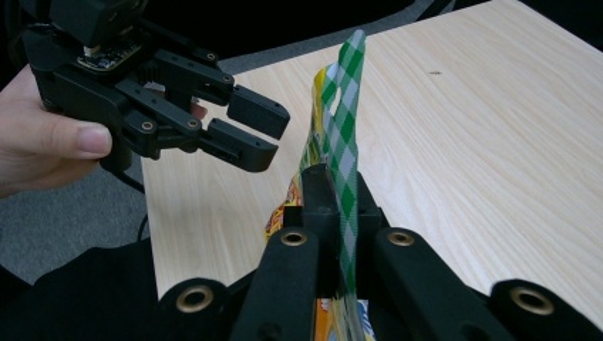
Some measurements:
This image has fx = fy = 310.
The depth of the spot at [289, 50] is 127.0 cm.
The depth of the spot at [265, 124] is 21.2 cm.
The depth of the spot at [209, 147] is 17.1 cm.
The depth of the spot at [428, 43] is 43.7 cm.
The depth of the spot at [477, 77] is 39.3 cm.
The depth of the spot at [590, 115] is 34.8 cm.
